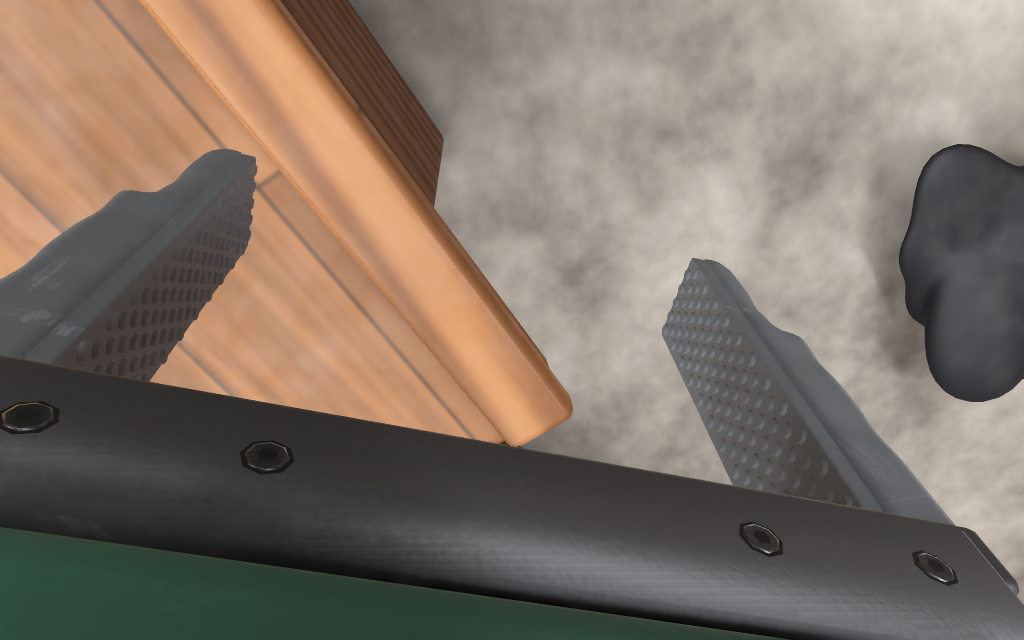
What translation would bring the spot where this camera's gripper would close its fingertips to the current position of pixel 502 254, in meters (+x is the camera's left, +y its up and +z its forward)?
(0.009, 0.111, 1.226)

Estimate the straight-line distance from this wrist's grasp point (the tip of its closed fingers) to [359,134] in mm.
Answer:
277

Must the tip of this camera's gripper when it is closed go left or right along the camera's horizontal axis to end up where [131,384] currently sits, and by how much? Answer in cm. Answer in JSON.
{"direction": "left", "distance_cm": 2.8}

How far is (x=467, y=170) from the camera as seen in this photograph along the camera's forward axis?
1328mm

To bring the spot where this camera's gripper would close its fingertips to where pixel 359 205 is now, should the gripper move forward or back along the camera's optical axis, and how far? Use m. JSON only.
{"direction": "forward", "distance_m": 0.265}

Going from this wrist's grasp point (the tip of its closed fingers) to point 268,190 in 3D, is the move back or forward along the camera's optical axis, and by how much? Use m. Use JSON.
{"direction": "forward", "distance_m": 0.268}

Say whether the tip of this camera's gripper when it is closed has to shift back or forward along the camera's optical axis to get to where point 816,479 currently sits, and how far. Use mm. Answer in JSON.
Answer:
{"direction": "back", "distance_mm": 67}

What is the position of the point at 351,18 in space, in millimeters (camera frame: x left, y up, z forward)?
(249, 469, 1115)

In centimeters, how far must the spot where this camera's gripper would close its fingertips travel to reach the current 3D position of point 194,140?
32.4

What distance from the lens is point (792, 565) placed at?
0.072 m

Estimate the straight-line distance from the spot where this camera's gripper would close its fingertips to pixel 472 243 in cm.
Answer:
122.2

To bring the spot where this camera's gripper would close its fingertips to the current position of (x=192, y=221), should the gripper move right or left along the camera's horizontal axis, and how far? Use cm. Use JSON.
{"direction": "left", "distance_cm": 4.9}

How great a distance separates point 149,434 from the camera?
0.215 feet

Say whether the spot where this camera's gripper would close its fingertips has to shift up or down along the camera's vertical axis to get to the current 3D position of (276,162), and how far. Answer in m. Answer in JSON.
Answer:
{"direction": "up", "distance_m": 0.078}

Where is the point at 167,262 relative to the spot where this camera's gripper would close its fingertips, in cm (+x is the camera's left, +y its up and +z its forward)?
(4.9, -0.8, -6.2)

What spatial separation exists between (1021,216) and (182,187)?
147.6 centimetres

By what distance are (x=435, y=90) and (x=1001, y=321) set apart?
1.098m

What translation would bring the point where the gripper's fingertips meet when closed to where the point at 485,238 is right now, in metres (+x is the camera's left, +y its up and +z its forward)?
(0.042, 0.141, 1.209)

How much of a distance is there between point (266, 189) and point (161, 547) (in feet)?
1.400

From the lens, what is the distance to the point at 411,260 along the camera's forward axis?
46.9cm
